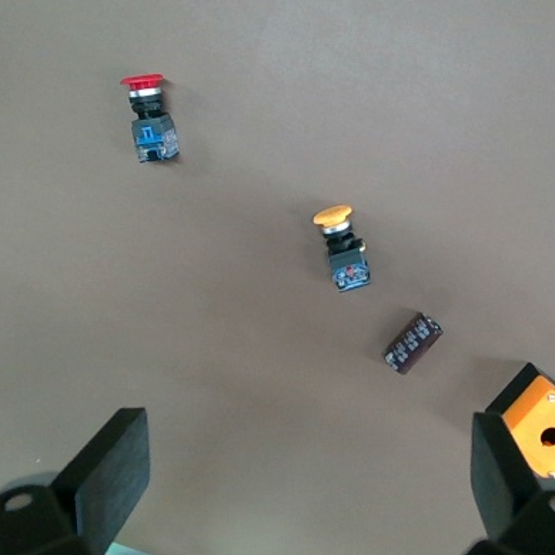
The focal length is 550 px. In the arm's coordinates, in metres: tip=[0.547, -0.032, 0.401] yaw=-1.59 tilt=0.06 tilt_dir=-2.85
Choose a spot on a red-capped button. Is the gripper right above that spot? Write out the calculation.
Red-capped button: pixel (150, 80)
Spot straight below the gripper: (329, 220)
Error right in the image ≈ -0.160 m
Error up in the image ≈ 0.132 m
Image right, in the arm's axes = (cos(yaw), sin(yaw)) = (cos(-1.59), sin(-1.59)) = (-0.019, -1.000)
Image up, in the arm's axes = (-sin(yaw), cos(yaw)) = (1.000, -0.019)
Move = error right * image right + error up * image up = -0.160 * (-0.019, -1.000) + 0.132 * (1.000, -0.019) = (0.135, 0.157) m
Goal = tip + move = (0.547, -0.032) + (0.135, 0.157) = (0.682, 0.125) m
Length of the move = sqrt(0.135^2 + 0.157^2) = 0.207 m
Lined up (within 0.02 m)? 0.207 >= 0.02, so no
